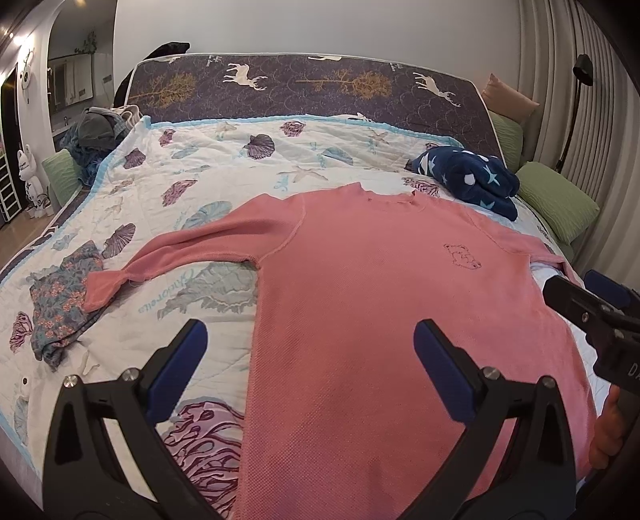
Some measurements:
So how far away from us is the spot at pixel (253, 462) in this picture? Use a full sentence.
In this image, the depth of the spot at pixel (253, 462) is roughly 11.1 centimetres.
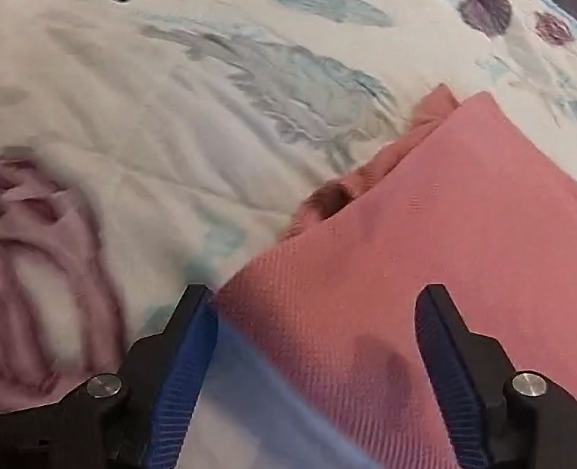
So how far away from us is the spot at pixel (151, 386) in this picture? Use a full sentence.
In this image, the depth of the spot at pixel (151, 386) is roughly 7.9 centimetres.
